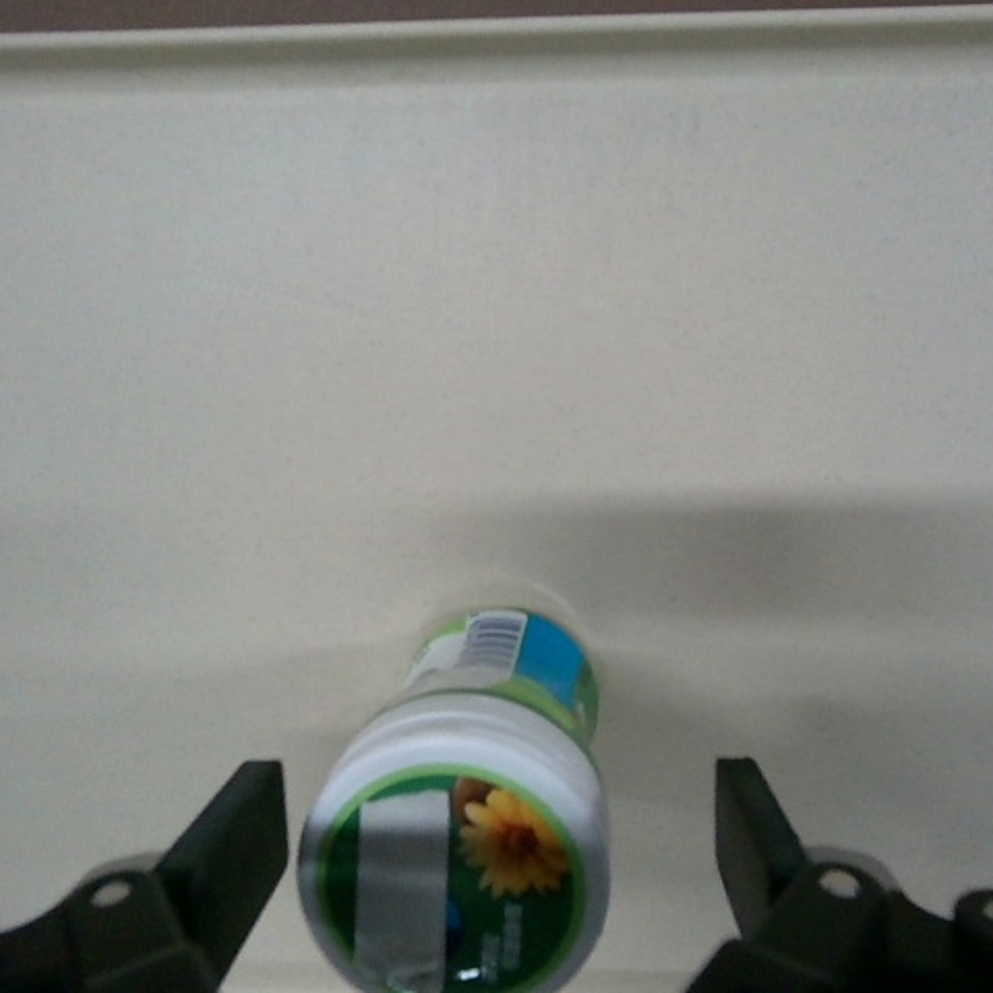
Which is closer to the gripper's jaws: the green gum near (460, 845), or the cream tray near (503, 311)?
[A] the cream tray [B] the green gum
Answer:
B
